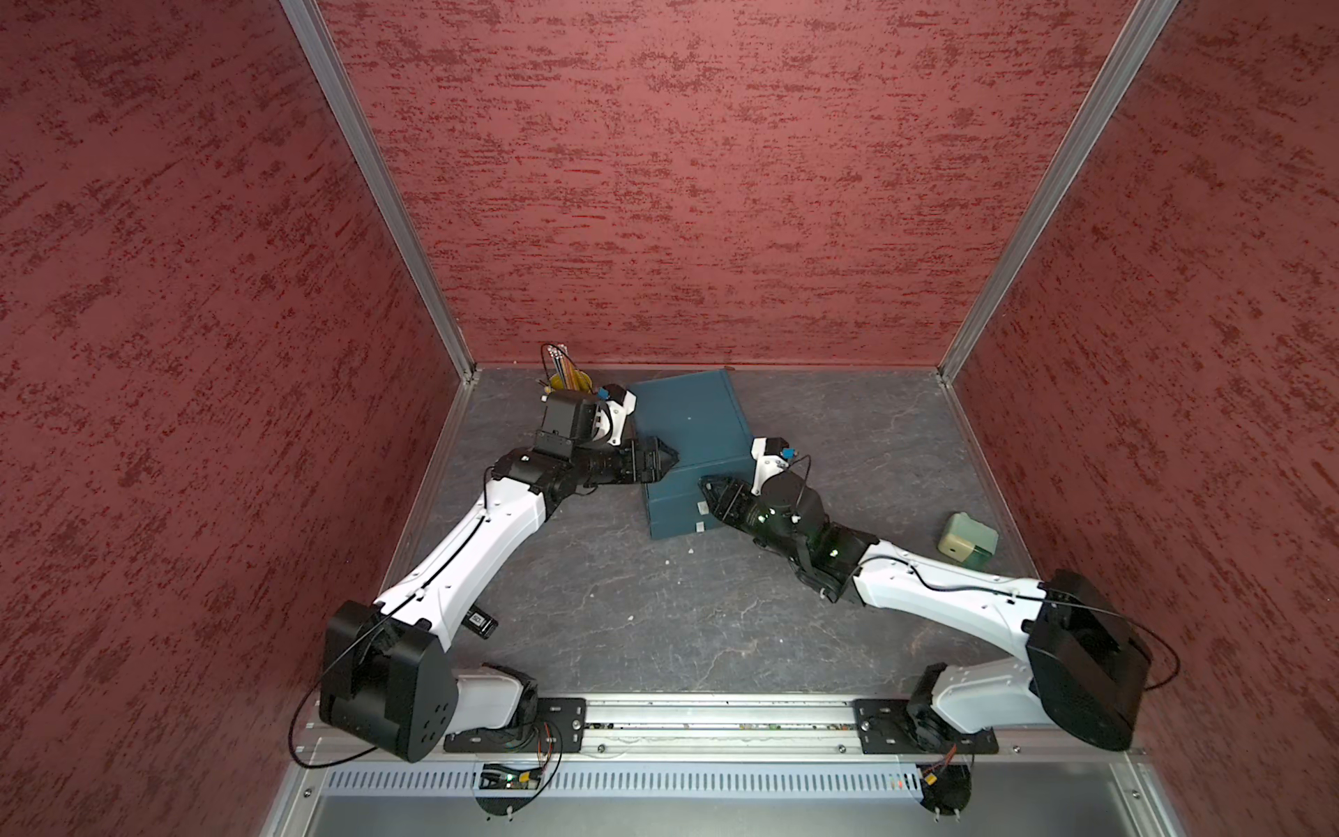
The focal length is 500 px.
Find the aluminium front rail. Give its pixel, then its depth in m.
(647, 766), 0.724 m
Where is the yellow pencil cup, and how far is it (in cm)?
(577, 381), 106.7 cm
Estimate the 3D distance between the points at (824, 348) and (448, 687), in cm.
104.2
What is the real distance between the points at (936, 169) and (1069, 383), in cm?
44.6
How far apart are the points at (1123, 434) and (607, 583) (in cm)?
86.7
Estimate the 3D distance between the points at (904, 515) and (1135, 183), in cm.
64.2
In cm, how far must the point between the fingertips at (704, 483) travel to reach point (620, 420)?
17.4
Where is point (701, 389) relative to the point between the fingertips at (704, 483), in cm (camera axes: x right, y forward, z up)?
0.0, 9.1, 15.4
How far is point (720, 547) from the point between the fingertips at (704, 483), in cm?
19.4
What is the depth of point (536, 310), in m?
1.140
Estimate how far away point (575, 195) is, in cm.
93.1
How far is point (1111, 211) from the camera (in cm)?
80.1
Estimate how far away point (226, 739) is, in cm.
61.9
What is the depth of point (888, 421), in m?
1.141
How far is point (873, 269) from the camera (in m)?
1.060
